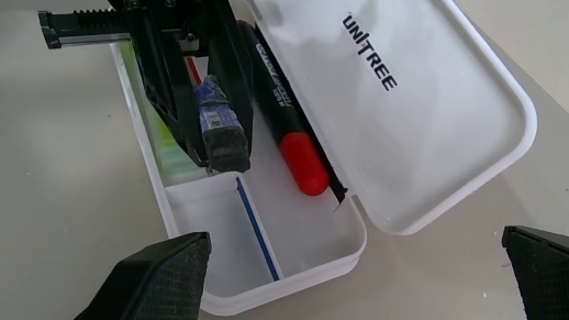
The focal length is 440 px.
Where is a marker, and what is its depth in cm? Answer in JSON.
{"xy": [297, 146], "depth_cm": 24.1}
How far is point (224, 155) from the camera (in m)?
0.16
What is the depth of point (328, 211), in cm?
23.7
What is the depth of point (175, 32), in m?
0.19
